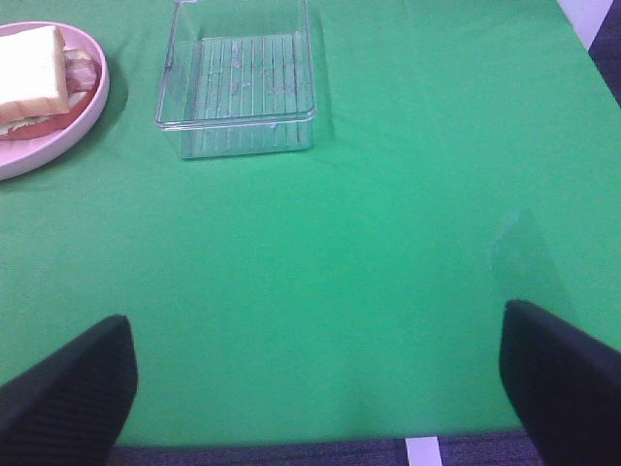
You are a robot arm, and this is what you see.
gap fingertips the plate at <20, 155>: 38.1 centimetres.
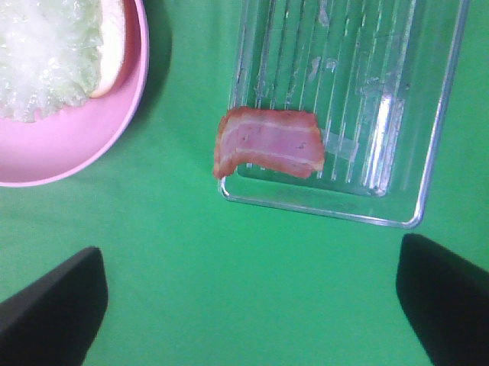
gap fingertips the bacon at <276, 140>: 17.7 centimetres.
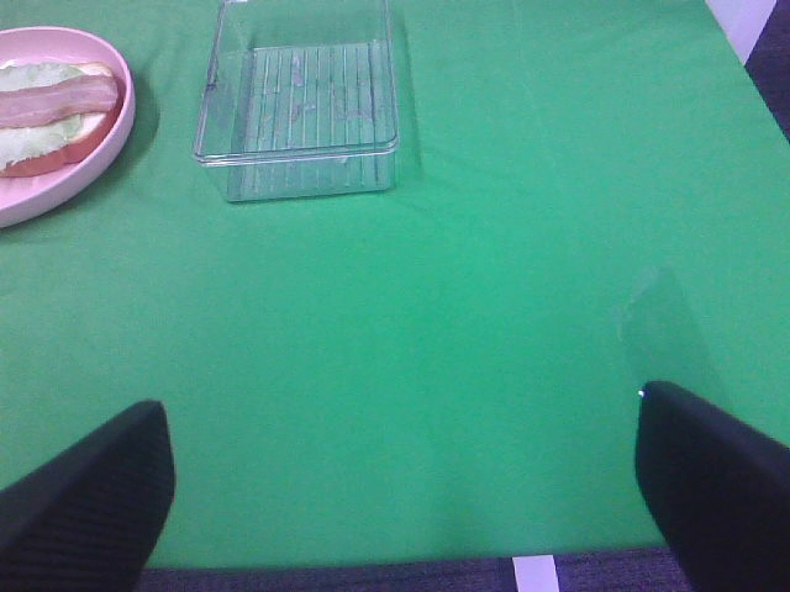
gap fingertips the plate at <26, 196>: 38.0 centimetres.
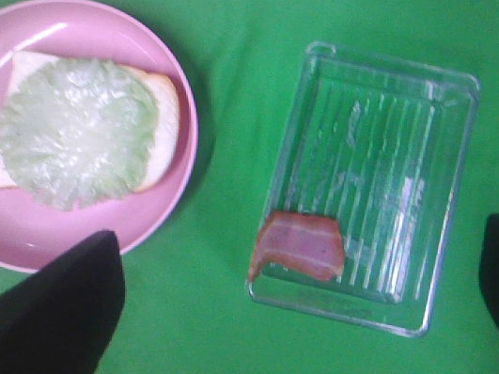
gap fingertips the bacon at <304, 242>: 26.1 centimetres.
